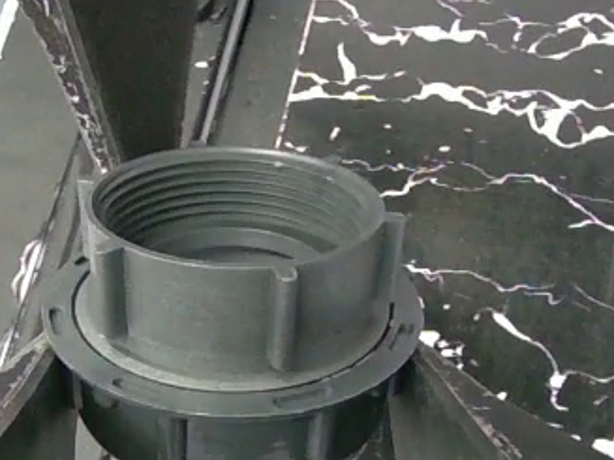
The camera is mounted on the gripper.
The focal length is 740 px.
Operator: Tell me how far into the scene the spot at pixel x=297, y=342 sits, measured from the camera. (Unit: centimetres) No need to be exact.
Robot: 11
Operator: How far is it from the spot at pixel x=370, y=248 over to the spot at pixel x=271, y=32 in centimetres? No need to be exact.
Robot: 30
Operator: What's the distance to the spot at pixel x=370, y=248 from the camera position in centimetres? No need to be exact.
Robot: 12
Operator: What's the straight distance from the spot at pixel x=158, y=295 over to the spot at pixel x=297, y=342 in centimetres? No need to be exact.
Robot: 2
